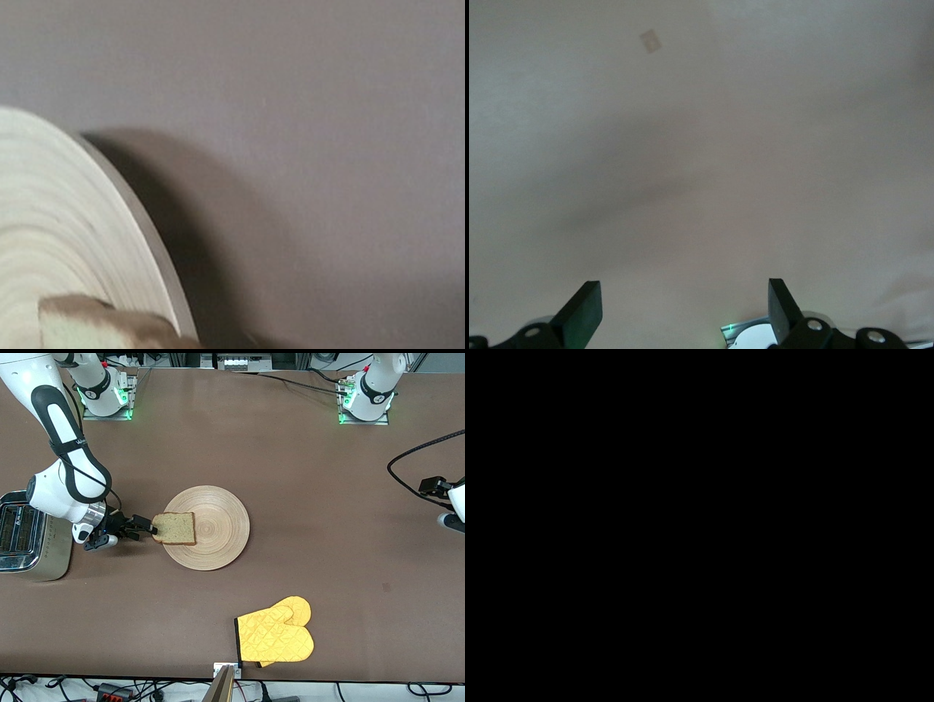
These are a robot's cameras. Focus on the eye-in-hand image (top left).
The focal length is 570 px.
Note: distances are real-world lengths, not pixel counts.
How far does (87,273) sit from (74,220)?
26 millimetres

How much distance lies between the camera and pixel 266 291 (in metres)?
0.23

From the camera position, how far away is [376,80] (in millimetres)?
206

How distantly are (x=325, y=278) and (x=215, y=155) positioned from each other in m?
0.07

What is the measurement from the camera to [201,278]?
0.25 m

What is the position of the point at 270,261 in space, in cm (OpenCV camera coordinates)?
(1.5, 3.5, 22.7)

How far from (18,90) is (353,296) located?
0.24 metres

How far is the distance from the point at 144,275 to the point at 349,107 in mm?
101

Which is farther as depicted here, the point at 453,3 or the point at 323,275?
the point at 323,275

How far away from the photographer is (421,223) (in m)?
0.19

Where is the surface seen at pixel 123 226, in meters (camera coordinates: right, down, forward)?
(-0.043, 0.021, 0.228)

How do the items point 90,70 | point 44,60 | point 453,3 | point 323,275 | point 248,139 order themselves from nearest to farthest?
point 453,3, point 323,275, point 248,139, point 90,70, point 44,60

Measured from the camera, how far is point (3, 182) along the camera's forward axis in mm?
301

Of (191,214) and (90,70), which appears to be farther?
(90,70)

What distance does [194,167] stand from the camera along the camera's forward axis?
0.26 m

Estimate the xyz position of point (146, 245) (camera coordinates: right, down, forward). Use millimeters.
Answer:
(-32, 27, 212)

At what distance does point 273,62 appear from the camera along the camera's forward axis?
0.23m

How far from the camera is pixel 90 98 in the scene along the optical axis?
1.004 ft

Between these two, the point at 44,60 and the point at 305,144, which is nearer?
the point at 305,144

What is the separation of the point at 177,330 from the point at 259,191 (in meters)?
0.07

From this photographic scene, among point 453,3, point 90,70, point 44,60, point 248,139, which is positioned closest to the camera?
point 453,3

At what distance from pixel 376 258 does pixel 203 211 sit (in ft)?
0.27

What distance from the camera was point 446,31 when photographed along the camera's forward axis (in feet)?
0.63
